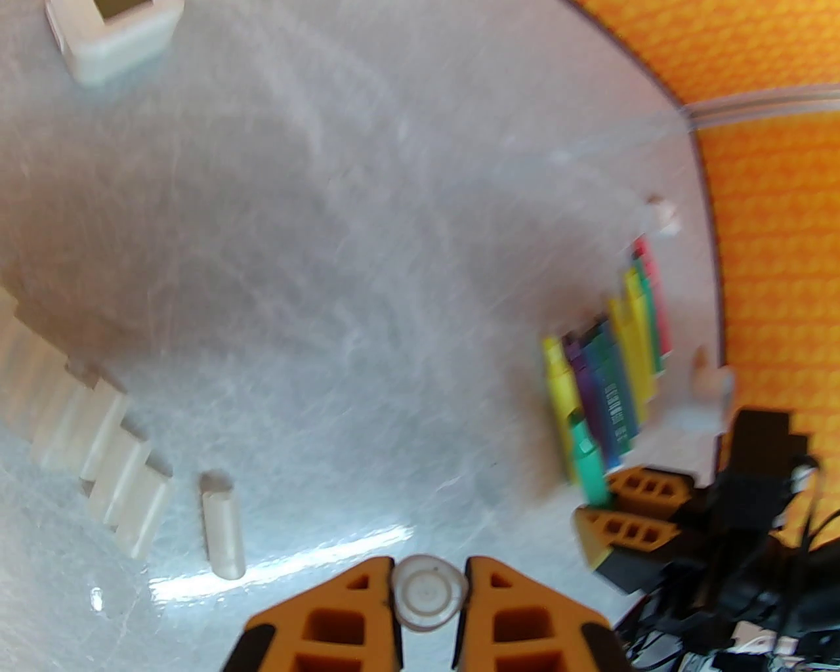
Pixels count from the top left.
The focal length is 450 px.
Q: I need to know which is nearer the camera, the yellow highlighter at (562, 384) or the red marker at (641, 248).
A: the yellow highlighter
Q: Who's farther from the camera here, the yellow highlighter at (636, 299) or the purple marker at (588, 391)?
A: the yellow highlighter
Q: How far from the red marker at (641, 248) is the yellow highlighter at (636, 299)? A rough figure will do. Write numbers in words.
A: six centimetres
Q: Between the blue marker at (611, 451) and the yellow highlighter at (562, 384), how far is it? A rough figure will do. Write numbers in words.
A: nine centimetres
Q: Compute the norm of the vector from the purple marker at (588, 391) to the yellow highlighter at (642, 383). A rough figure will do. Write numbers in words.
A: ten centimetres
